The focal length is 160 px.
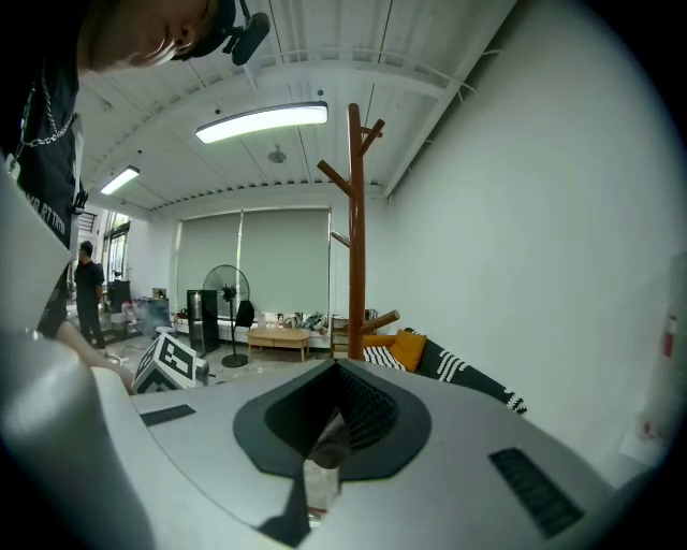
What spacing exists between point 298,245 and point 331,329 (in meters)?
1.468

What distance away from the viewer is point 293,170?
209.1 cm

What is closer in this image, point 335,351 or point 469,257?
point 469,257

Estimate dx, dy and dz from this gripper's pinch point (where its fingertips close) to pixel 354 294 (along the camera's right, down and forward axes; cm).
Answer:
(3.1, -1.7, 21.1)

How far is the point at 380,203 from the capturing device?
2.589m

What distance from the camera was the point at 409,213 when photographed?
1972 mm

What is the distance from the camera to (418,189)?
1729mm

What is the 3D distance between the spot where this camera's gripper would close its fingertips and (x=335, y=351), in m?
2.451

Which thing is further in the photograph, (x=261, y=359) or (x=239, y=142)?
(x=261, y=359)

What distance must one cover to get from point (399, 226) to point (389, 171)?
0.847 m

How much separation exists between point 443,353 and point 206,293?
2.978 metres

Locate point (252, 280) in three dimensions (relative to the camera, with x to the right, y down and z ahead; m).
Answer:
(-1.579, 0.070, 2.637)

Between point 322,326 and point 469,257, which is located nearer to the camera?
point 469,257

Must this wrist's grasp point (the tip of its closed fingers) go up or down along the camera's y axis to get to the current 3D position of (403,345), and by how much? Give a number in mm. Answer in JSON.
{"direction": "down", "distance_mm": 683}

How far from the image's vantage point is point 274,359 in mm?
2126

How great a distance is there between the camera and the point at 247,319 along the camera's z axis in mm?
2522

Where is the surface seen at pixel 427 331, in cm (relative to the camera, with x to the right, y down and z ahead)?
(84.8, 54.4, 146.5)

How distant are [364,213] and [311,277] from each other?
2414mm

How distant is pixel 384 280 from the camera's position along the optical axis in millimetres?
2532

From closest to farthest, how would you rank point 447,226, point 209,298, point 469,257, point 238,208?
point 469,257
point 447,226
point 209,298
point 238,208

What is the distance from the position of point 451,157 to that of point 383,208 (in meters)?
1.532

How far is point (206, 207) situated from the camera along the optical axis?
2.434 meters

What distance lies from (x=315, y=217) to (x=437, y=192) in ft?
6.368

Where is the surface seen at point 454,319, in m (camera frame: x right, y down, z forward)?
(0.893, 0.341, 1.123)

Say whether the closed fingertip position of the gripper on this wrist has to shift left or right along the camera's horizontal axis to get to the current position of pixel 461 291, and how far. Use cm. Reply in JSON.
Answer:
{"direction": "right", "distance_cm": 91.4}

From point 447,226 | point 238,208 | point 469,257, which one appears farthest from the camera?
point 238,208

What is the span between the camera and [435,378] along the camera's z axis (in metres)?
1.085
